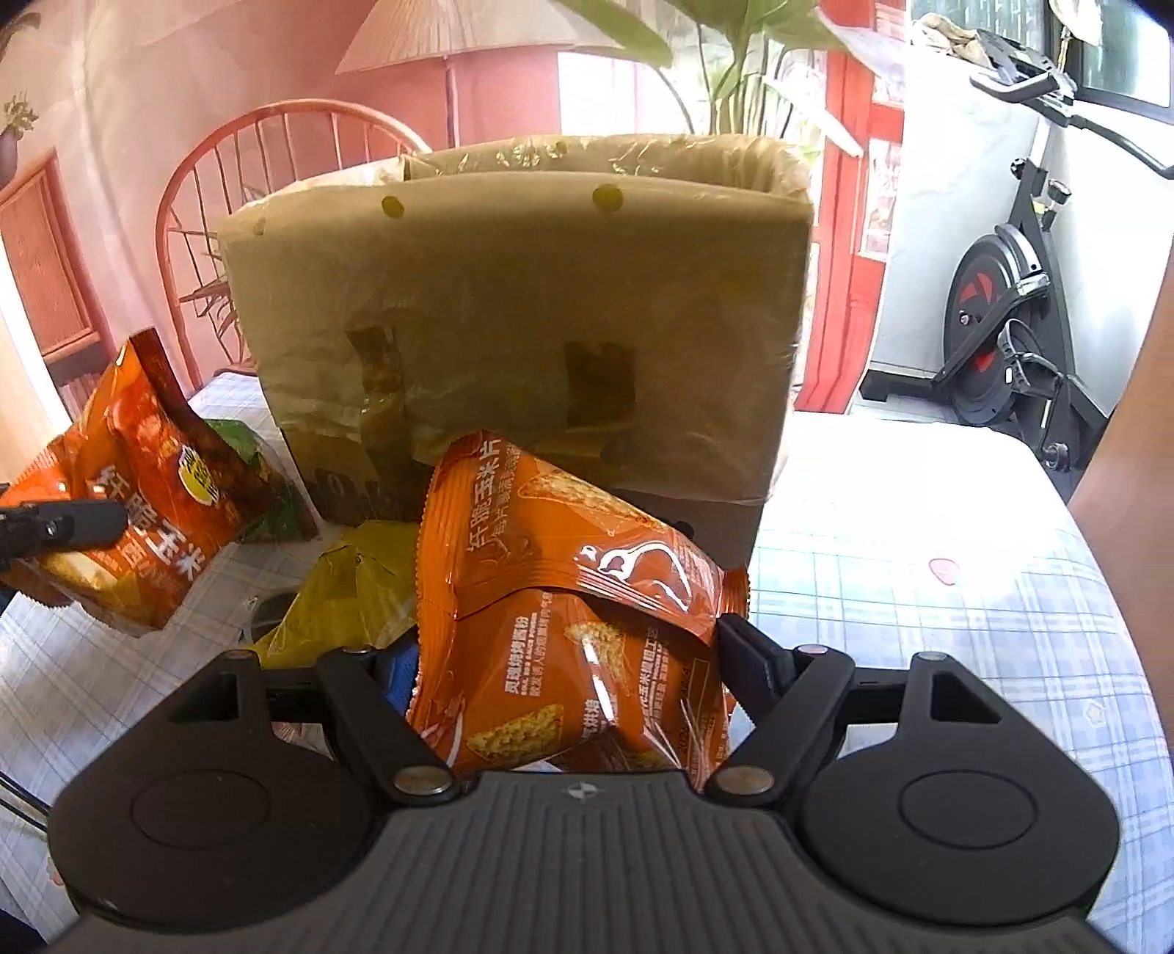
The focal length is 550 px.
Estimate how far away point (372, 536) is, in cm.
24.0
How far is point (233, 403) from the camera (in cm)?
51.4
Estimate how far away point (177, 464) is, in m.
0.19
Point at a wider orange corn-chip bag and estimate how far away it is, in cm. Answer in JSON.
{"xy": [569, 614], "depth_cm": 11.1}
